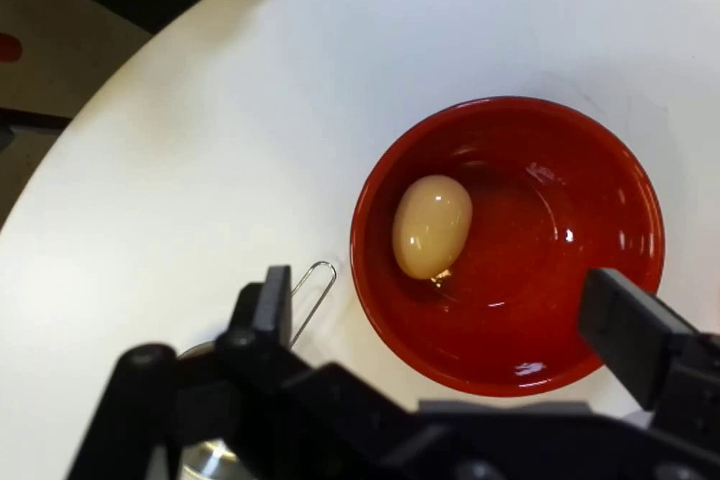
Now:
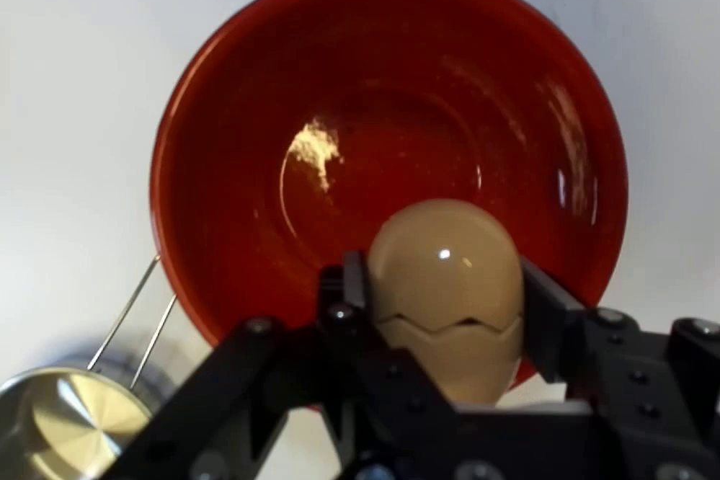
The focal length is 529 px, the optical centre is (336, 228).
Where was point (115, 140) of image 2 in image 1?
[288, 182]
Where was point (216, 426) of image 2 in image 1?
on the gripper
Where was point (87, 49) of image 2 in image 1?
[279, 119]
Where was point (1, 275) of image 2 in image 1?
[185, 272]
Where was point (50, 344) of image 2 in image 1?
[213, 327]
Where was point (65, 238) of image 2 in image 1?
[239, 248]
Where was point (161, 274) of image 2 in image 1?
[305, 280]
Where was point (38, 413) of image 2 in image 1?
hidden
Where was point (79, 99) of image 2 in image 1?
[267, 152]
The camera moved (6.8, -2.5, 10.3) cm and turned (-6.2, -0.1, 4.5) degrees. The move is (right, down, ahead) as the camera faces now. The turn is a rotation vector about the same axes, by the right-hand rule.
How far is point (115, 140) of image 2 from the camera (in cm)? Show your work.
Match in image 1: (288, 182)
Lens distortion: small
Corrected for the turn = (288, 182) rotated by (6.2, 0.1, -4.5) degrees = (282, 128)
Parallax in x = 282 - 115 = 167 px
Pixels from centre = 282 - 336 = -54 px
Depth = (focal length · move right - pixels from centre · move ahead) / parallax = (529 · 6.8 - (-54) · 10.3) / 167 = (3597.2 - (-556.2)) / 167 = 4153.4 / 167 = 24.9 cm
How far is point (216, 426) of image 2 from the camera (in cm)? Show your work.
Match in image 1: it moves with the camera, so can't triangulate
Depth ≈ 8.9 cm
